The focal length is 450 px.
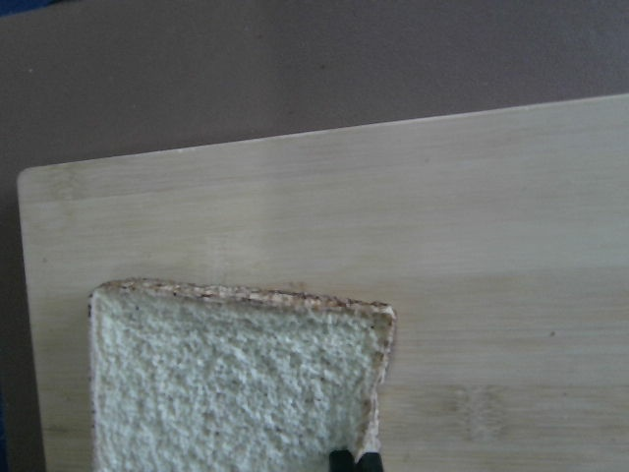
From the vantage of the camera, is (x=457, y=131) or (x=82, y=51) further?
(x=82, y=51)

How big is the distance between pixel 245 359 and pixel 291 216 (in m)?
0.05

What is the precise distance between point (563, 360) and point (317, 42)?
0.15 meters

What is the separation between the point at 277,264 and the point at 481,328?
0.08m

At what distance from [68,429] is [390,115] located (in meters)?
0.18

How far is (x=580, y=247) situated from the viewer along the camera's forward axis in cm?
14.9

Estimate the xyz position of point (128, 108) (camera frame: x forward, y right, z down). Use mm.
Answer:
(196, -81, -54)

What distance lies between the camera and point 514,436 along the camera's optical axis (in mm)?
154

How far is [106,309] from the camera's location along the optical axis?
15.9 cm

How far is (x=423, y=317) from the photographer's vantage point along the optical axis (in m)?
0.16

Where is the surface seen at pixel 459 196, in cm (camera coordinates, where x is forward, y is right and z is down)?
(15.7, 5.0, -1.3)

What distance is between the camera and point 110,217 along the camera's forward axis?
0.600 feet

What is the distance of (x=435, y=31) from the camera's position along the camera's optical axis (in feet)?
0.56

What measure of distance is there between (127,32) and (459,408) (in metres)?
0.20

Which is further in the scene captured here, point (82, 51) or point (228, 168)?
point (82, 51)

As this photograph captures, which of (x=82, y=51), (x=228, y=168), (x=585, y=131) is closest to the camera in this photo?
(x=585, y=131)

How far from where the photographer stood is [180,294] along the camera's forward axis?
158 millimetres

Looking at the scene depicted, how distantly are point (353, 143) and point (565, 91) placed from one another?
3.02 inches

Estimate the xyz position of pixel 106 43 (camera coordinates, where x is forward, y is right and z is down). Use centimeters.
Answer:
(19.9, -9.2, -8.4)

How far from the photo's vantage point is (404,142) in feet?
0.53

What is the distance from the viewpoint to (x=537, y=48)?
162 mm

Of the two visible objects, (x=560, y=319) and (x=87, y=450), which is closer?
(x=560, y=319)

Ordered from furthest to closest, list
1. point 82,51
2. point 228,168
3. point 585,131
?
point 82,51 > point 228,168 > point 585,131
